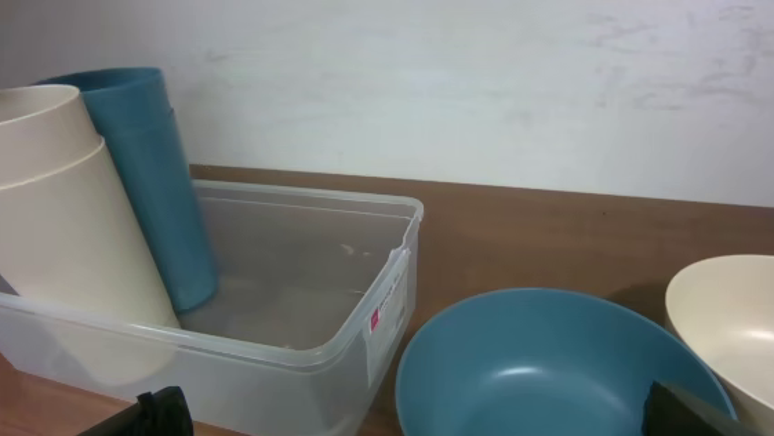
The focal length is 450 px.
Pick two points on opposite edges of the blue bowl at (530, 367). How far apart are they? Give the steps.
True size: about 16.6 cm
Edge pixels: (396, 392), (725, 392)
Size in pixels = 725 - 396 = 329 px
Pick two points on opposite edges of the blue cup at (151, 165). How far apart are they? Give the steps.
True size: about 19.2 cm
Edge pixels: (95, 71), (217, 273)
Size in pixels = sqrt((217 - 95)^2 + (273 - 71)^2) = 236 px
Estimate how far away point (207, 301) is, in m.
0.422
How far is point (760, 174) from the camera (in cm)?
51.4
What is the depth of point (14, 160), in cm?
23.9
